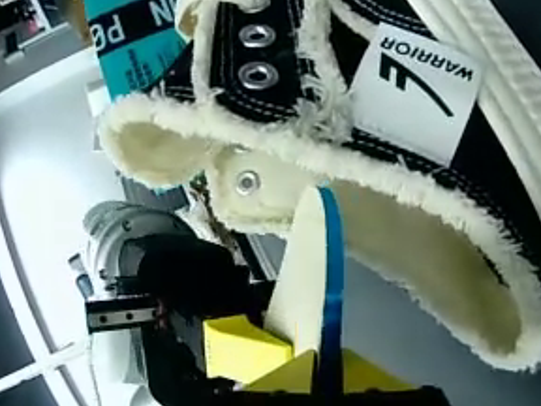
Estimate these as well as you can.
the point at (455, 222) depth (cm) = 9.7
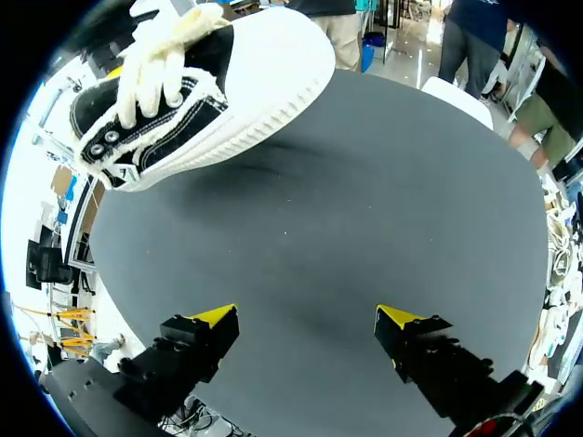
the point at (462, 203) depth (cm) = 20.1
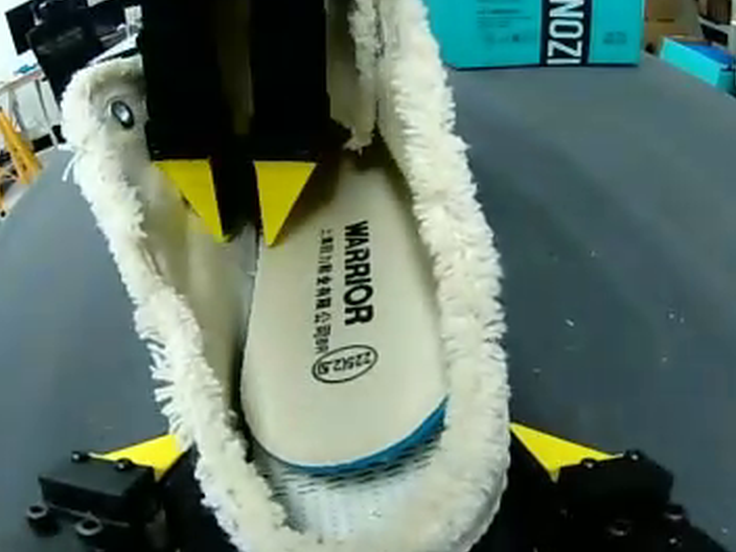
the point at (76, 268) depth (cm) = 19.5
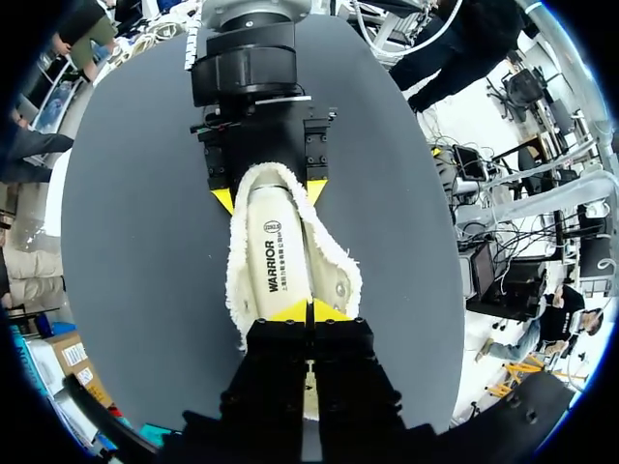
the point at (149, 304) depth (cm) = 18.8
